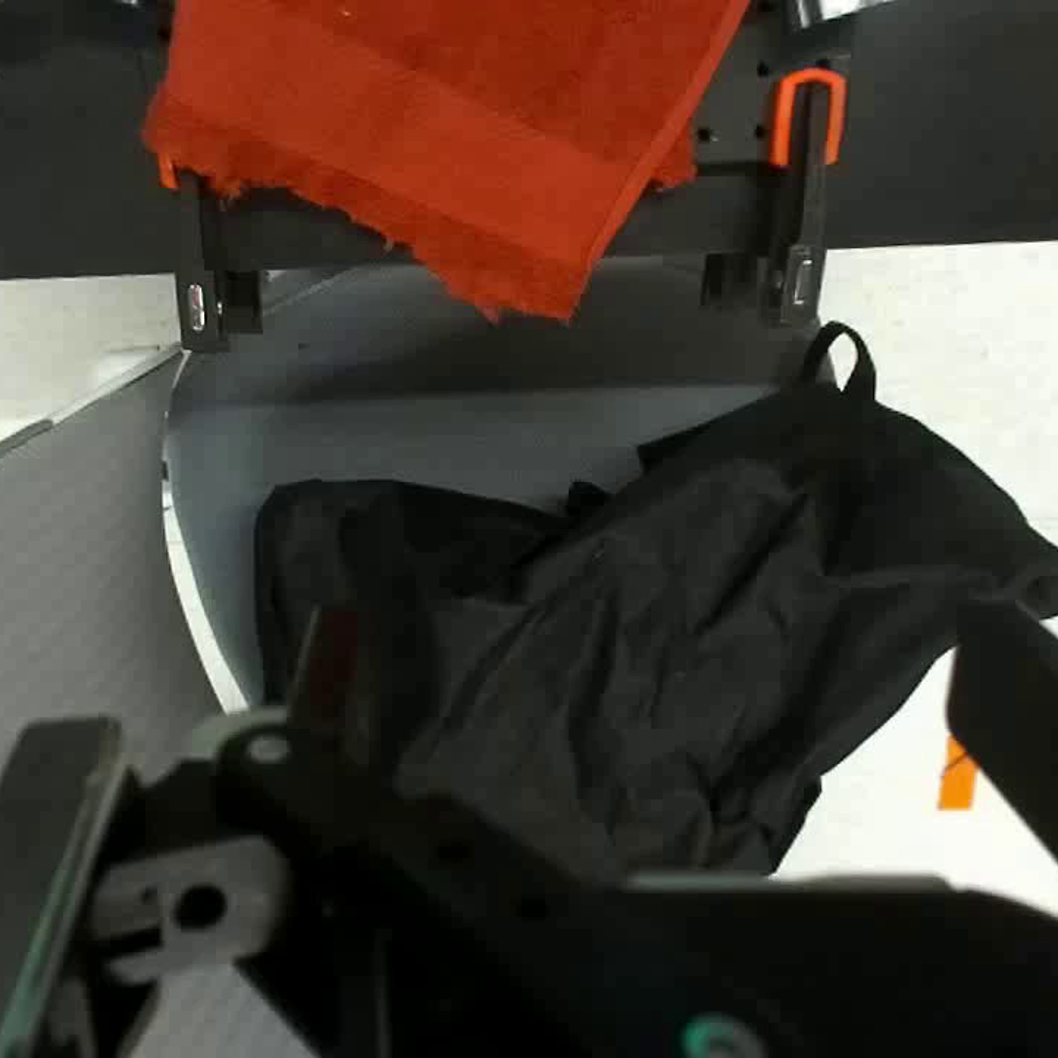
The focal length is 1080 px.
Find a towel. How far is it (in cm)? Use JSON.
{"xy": [478, 122], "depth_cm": 46.0}
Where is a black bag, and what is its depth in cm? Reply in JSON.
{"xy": [634, 659], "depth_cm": 63.1}
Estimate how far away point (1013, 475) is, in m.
1.316
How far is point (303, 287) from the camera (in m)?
0.738
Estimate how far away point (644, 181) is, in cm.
47.0
